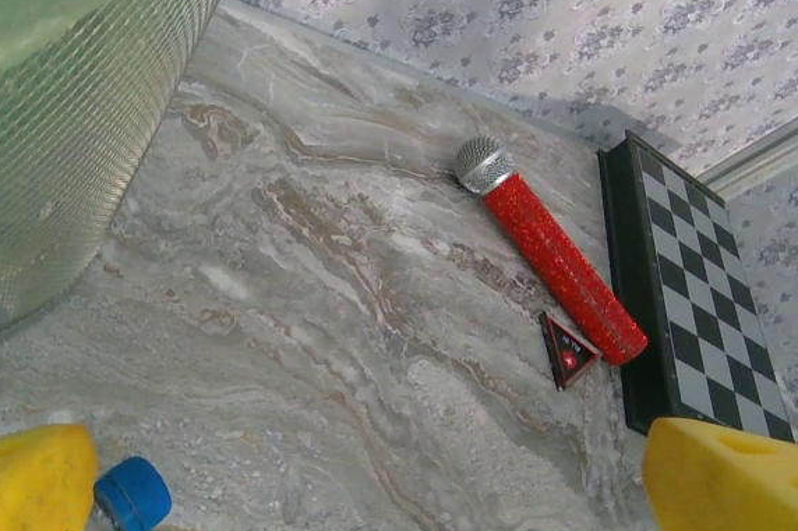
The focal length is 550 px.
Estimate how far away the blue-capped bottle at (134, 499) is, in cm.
22.9
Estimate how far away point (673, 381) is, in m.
0.448
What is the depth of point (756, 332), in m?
0.566
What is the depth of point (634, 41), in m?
0.576
